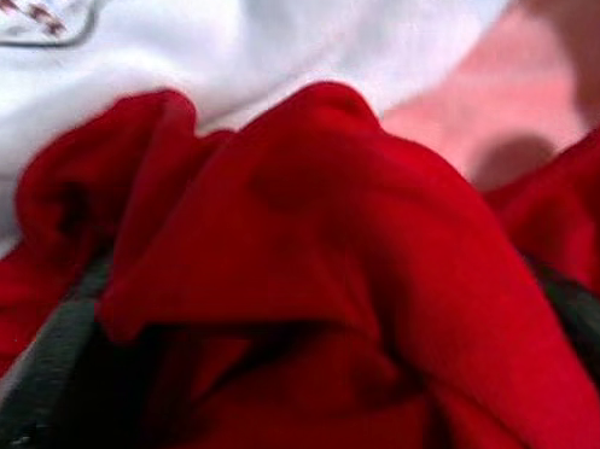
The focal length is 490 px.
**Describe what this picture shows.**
A close-up of bunched red fabric between dark gripper-like parts at the lower left and right, with white and pink material behind it.

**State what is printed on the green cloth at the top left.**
That cloth is white, not green.

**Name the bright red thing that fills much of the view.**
a crumpled piece of fabric

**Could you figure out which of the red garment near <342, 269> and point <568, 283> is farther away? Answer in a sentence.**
Point <568, 283> is further away.

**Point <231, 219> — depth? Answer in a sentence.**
Point <231, 219> sits about 0.060 m away.

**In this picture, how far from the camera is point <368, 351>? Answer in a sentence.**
I'd say 0.058 m.

